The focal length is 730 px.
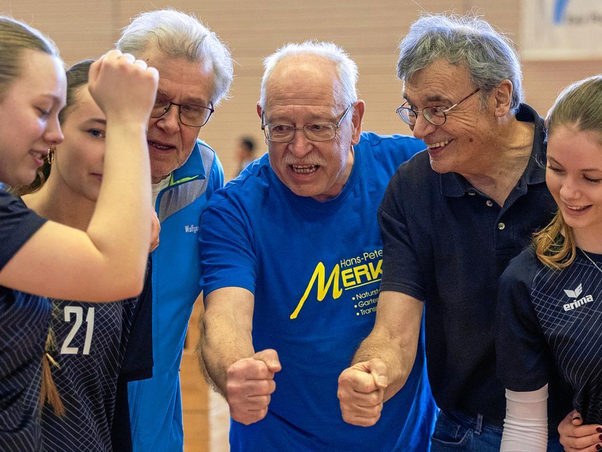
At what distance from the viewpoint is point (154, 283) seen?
2283mm

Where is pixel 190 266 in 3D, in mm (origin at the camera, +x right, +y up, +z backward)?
(-351, -128, -2338)

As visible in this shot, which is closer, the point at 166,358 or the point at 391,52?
the point at 166,358

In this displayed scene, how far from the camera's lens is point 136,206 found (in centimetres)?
129

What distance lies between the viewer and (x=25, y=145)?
134 centimetres

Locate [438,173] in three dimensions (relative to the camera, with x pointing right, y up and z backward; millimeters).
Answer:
(424, 160, -2251)

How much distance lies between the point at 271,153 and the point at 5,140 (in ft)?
3.73

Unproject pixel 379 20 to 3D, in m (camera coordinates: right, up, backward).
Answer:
(0.99, 2.59, -9.24)

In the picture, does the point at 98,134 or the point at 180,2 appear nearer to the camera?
the point at 98,134

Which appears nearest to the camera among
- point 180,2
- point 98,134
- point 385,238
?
point 98,134

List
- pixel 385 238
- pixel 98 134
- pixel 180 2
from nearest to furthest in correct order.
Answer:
pixel 98 134 → pixel 385 238 → pixel 180 2

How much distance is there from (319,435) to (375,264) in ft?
1.85

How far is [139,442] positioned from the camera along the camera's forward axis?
7.31 ft

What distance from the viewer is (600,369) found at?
1.73m

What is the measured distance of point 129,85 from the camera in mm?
1359

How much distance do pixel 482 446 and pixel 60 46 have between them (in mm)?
8955

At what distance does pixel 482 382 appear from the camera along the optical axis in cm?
210

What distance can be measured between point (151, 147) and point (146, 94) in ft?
2.84

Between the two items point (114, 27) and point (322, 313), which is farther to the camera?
point (114, 27)

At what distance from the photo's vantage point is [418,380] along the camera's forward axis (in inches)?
93.4

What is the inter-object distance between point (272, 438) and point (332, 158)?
2.99 feet

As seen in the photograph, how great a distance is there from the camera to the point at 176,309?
231cm

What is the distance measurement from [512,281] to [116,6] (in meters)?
8.71
